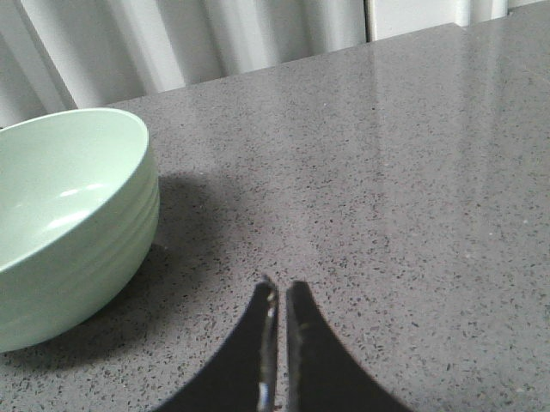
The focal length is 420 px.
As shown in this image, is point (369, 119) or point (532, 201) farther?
point (369, 119)

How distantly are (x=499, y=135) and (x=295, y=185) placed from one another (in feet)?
0.583

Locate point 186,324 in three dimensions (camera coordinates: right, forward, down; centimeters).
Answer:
(-5.8, 26.6, 8.0)

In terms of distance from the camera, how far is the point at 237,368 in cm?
7.5

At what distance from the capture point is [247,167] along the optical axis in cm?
40.2

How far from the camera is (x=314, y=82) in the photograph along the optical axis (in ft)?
1.742

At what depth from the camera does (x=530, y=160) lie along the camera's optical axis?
0.325m

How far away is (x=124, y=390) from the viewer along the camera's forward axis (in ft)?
0.779

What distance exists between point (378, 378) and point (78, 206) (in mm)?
276

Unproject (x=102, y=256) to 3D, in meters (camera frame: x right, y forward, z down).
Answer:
(-0.095, 0.228, 0.032)

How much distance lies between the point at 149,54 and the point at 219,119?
18.9cm

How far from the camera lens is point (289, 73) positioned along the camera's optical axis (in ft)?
1.883

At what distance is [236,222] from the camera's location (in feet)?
1.109

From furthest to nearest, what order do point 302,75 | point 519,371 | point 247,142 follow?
1. point 302,75
2. point 247,142
3. point 519,371

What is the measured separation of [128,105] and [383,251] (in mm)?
461

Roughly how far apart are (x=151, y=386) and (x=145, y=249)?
82 mm

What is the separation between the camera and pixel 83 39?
0.584 metres

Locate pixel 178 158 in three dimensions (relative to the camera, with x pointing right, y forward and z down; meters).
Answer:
(-0.106, 0.445, -0.041)

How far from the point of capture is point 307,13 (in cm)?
59.3

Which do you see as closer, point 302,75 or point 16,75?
point 302,75

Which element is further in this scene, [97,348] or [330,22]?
[330,22]

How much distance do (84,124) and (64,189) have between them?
0.201 feet

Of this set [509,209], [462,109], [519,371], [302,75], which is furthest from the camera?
[302,75]
